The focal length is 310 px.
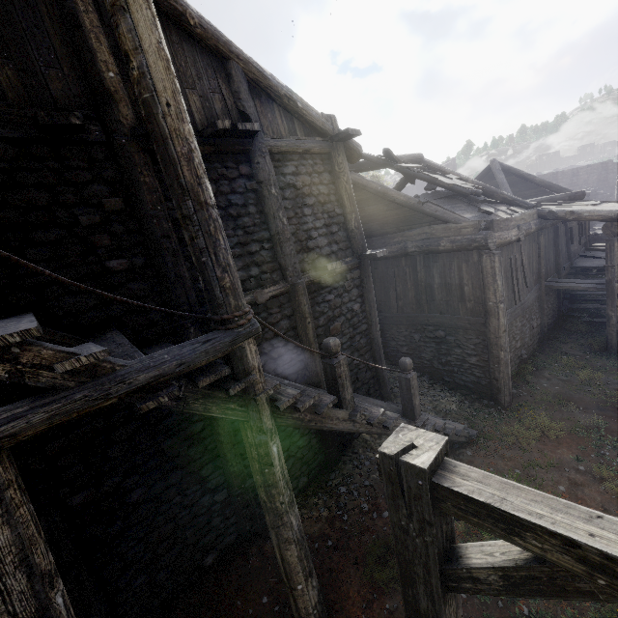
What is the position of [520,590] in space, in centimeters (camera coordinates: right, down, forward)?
(102, 135, 149)

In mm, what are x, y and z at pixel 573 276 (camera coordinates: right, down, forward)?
(12693, -1555, 14852)

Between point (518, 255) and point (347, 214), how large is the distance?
21.9ft

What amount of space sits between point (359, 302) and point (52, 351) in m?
6.85

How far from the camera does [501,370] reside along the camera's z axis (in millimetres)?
9055

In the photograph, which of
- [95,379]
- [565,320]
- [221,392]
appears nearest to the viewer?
[95,379]

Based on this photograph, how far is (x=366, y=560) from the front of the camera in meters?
5.58

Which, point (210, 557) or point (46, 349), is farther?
point (210, 557)

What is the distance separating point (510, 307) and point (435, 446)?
400 inches

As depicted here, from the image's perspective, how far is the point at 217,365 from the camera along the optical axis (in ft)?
11.5

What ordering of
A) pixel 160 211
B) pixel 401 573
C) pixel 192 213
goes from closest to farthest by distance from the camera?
pixel 401 573, pixel 192 213, pixel 160 211

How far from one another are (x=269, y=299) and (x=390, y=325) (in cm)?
675

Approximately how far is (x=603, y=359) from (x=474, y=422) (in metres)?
6.14

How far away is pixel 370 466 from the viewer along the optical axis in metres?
7.70

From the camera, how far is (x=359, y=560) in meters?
5.77

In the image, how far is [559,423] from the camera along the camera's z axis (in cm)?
833

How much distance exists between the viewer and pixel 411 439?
1.79 meters

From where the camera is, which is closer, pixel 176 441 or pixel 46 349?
pixel 46 349

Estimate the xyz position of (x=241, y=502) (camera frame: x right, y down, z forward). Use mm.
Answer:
(-1318, 3801, 6066)

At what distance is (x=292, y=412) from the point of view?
4133mm

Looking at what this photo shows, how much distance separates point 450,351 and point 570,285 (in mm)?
5972

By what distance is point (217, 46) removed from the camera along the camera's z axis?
18.0 feet

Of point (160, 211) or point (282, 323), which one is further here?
point (282, 323)
